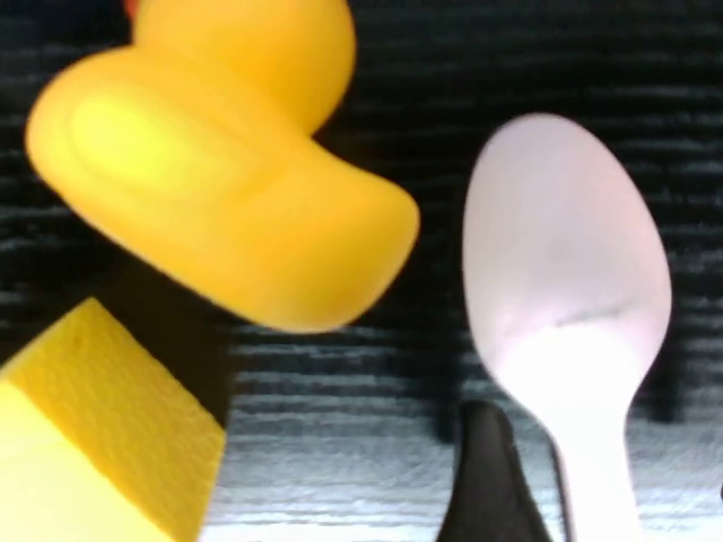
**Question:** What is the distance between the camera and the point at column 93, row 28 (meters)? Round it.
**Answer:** 0.11m

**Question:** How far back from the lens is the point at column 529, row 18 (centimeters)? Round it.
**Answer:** 11cm

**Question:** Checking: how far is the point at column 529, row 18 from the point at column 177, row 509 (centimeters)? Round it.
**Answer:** 9cm

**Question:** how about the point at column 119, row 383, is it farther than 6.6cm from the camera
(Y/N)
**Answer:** Y

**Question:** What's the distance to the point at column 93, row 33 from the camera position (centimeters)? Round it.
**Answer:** 11cm

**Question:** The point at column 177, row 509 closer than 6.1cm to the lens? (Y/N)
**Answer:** N

